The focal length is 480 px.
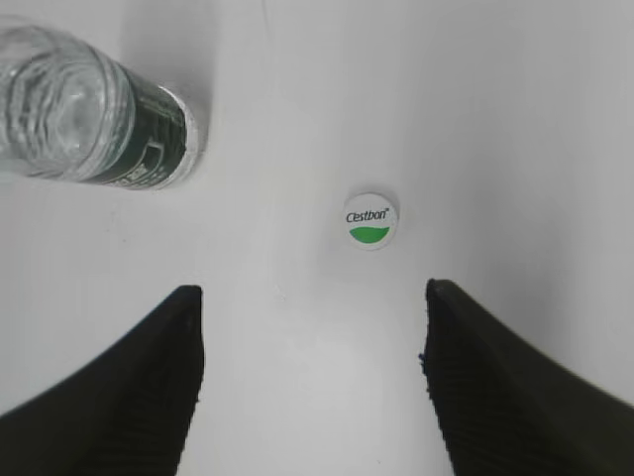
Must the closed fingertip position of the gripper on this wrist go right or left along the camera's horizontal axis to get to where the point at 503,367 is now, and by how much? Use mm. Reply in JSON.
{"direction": "right", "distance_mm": 32}

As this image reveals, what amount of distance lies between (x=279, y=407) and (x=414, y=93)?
19.1 cm

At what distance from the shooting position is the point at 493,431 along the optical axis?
0.080m

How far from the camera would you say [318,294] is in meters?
0.275

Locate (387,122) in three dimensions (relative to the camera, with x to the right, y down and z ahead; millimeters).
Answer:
(38, -54, 270)

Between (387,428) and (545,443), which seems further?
(387,428)

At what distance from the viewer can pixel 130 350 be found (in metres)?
0.087

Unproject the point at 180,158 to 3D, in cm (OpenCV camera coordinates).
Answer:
(-7.3, -3.2, 25.6)

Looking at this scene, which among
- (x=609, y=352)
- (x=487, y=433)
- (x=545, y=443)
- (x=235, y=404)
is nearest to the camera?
(x=545, y=443)

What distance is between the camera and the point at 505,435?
0.247 feet

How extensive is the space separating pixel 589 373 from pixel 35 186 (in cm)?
33.1

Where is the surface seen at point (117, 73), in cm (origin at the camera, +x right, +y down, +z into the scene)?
(-7.9, -5.7, 19.1)

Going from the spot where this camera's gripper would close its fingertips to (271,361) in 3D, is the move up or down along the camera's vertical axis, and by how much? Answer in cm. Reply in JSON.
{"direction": "down", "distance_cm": 5.6}

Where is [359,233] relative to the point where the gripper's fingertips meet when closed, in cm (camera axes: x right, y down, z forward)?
(2.3, -1.8, 14.9)

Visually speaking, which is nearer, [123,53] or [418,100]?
[418,100]

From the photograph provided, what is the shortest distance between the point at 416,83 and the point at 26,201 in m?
0.242

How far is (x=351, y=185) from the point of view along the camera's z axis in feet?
0.895

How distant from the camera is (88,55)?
0.178 meters

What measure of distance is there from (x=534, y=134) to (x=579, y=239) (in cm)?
6.0

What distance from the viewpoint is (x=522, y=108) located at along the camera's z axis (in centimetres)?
26.0

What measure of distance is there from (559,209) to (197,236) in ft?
0.654

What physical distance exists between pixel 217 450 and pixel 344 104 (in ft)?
0.691

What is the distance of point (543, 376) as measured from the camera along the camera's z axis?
7.8 centimetres

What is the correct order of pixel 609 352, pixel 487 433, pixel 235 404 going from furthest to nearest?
1. pixel 235 404
2. pixel 609 352
3. pixel 487 433

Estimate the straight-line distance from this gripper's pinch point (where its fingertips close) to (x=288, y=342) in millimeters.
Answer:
163

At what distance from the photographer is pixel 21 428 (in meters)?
0.065

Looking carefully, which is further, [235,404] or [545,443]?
[235,404]
